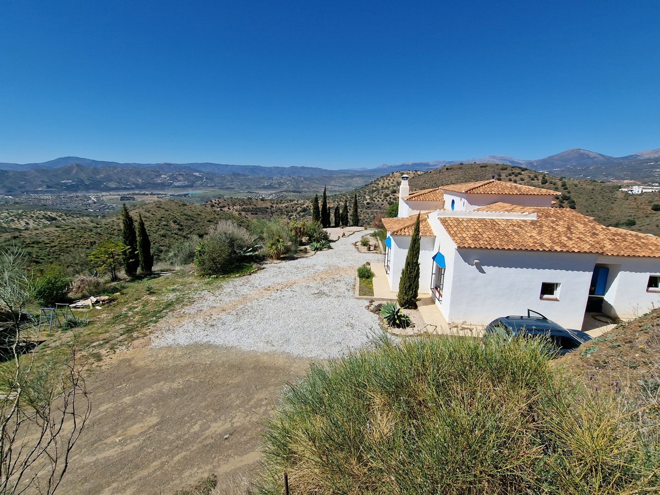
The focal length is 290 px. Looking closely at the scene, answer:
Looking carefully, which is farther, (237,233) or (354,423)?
(237,233)

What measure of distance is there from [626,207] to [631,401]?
40529 mm

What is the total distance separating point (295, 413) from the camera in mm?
3695

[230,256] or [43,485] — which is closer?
[43,485]

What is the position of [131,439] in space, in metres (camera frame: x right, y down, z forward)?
(-4.05, 3.91, 5.92)

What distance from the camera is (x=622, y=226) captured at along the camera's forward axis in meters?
25.5

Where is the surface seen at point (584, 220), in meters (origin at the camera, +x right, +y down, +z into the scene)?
(9.90, -1.05, 11.29)

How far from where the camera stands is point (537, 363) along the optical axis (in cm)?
309

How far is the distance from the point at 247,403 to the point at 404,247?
8846 millimetres

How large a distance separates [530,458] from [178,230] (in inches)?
1563

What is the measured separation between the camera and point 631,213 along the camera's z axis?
94.9 ft

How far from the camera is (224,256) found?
16.8 metres

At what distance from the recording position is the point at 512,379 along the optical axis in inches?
118

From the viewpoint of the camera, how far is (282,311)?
39.2 feet

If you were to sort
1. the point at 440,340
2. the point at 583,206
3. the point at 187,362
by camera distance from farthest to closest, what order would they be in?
the point at 583,206, the point at 187,362, the point at 440,340

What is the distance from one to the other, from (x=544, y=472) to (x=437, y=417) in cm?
83

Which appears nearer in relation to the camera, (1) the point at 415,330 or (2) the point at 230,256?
(1) the point at 415,330

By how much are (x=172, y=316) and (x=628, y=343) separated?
44.7 ft

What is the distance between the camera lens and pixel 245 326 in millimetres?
10781

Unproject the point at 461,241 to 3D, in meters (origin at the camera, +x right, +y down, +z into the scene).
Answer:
(4.45, -0.20, 9.80)

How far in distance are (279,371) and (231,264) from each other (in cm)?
1076

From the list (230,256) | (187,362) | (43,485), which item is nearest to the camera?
(43,485)

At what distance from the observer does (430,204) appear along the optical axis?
65.1 ft
